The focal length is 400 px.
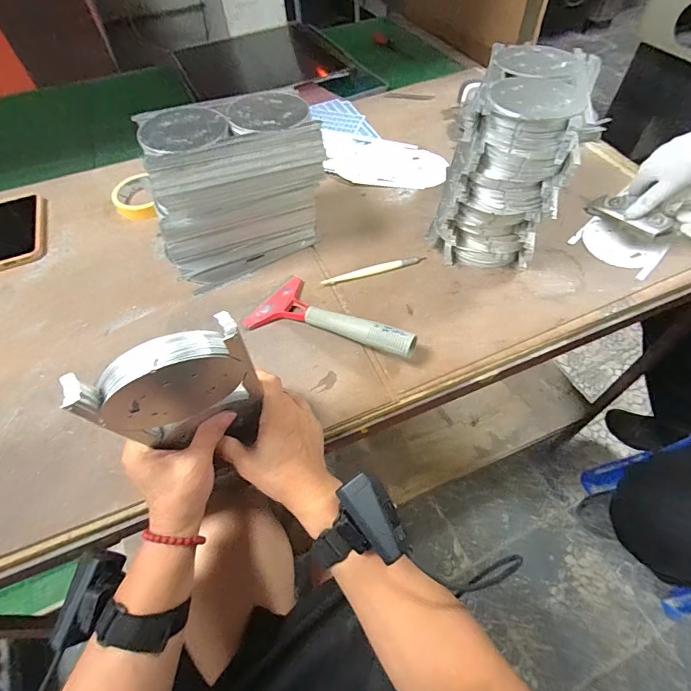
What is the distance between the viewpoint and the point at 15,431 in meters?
0.43

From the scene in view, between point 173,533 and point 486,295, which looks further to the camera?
point 486,295

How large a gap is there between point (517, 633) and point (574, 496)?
1.236 feet

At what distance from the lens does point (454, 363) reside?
45.8 centimetres

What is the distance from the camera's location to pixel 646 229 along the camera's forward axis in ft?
1.84

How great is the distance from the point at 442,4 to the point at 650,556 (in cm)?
125.4

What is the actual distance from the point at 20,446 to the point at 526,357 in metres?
0.57

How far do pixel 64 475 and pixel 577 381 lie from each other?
136.1 cm

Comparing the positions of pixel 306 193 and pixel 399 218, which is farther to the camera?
pixel 399 218

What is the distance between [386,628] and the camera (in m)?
0.32

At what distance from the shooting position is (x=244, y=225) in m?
0.52

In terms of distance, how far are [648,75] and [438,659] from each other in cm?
201.1

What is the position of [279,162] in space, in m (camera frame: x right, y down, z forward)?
(-0.077, -0.214, 0.463)

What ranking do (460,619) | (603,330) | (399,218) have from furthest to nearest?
(399,218), (603,330), (460,619)

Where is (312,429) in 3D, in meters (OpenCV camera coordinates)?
(-0.032, 0.082, 0.387)

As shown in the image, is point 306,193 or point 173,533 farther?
point 306,193

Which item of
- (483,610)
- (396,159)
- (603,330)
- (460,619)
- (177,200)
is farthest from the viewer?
(483,610)

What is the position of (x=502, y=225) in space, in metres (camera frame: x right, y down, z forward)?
(0.192, -0.147, 0.484)

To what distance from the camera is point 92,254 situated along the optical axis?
60.3 cm

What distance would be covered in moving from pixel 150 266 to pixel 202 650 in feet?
1.57

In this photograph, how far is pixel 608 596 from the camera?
949 mm

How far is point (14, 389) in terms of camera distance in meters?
0.47

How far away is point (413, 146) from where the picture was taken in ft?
2.29
